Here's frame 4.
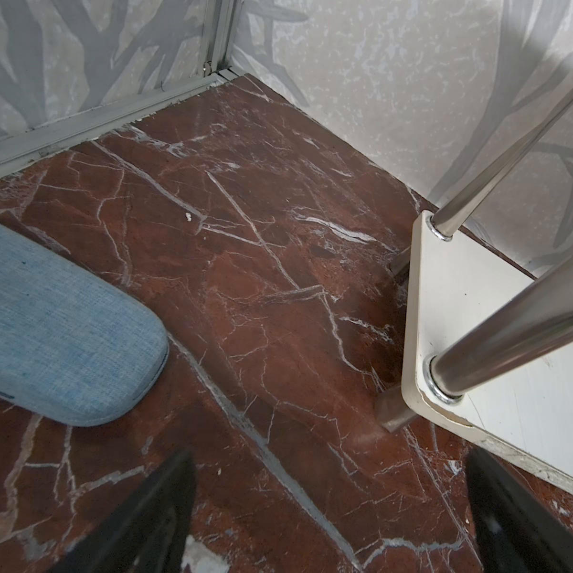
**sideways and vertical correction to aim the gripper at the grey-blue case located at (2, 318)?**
left: 143 millimetres, then up: 13 millimetres

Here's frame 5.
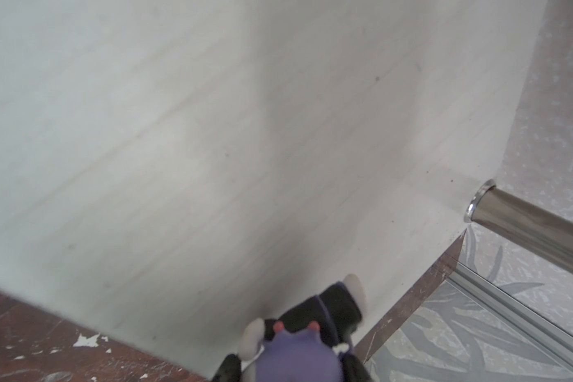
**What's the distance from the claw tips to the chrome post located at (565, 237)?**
171 millimetres

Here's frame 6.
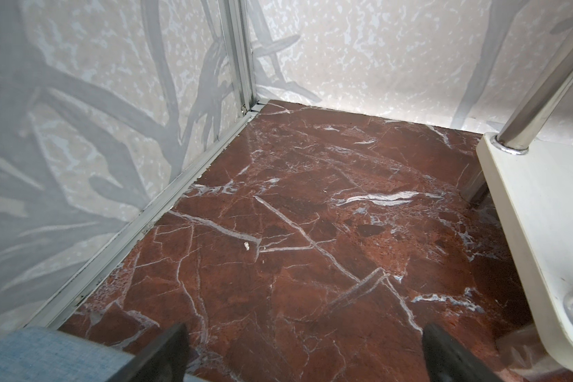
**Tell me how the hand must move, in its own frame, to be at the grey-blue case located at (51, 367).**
left: 134 millimetres, then down: 38 millimetres, then forward: 13 millimetres

